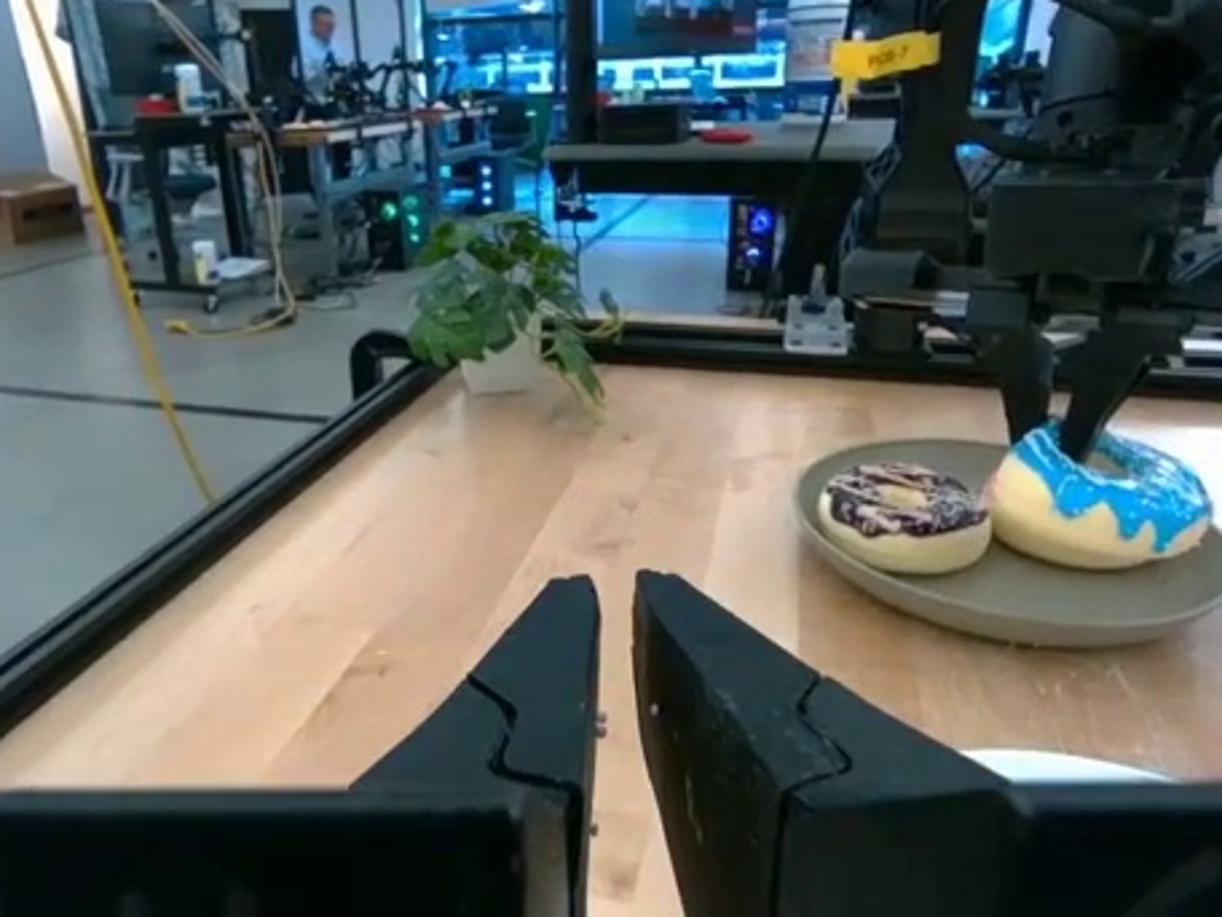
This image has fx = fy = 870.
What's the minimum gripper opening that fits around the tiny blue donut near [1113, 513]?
0.058 metres
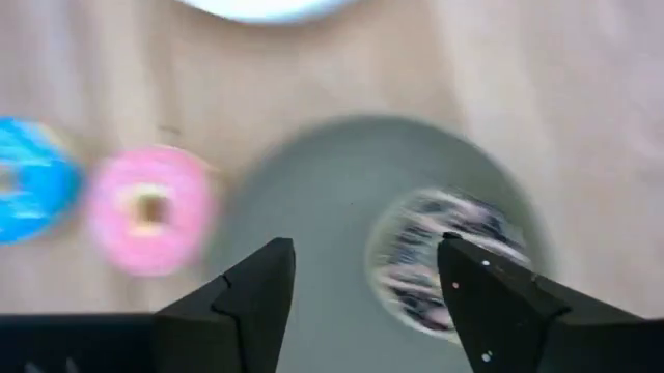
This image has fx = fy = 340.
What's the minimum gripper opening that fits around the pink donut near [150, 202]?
0.080 metres
